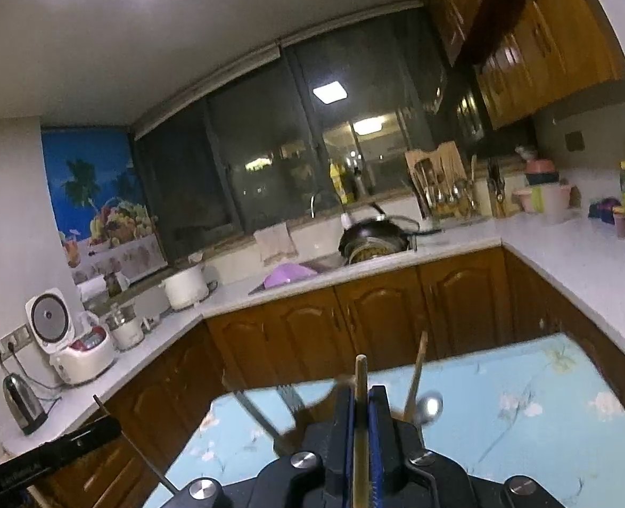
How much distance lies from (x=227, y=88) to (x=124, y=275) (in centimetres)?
141.6

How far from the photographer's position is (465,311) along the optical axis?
48.12 inches

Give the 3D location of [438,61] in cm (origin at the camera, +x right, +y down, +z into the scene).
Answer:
(69.8, -120.5, 164.0)

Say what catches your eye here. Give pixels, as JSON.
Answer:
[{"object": "wooden chopstick", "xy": [360, 386]}]

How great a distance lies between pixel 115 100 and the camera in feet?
5.715

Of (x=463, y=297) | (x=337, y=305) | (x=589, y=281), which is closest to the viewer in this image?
(x=589, y=281)

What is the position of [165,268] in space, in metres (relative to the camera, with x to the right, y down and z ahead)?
(-1.122, 0.069, 2.328)

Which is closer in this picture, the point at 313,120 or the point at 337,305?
the point at 337,305

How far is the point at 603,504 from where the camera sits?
6.17 inches

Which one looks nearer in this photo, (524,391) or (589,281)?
(524,391)

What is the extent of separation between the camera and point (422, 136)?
5.776 feet

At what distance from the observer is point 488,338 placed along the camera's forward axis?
3.996ft

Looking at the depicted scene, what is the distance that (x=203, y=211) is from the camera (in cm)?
226.6

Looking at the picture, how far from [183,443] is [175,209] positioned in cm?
168.7

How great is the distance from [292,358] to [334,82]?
1.616m

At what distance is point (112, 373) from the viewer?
1102mm

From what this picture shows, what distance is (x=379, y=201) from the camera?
5.643 feet

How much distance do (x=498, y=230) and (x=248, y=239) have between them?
143.6 cm
